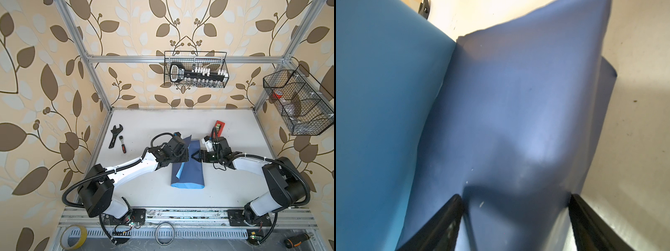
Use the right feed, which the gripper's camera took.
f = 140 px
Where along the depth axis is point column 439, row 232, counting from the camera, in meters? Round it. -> about 0.07 meters
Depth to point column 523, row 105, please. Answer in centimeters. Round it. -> about 7 centimeters
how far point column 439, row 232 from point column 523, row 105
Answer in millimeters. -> about 67 millimeters
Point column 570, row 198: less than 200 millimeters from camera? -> yes
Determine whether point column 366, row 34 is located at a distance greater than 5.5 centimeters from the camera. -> yes
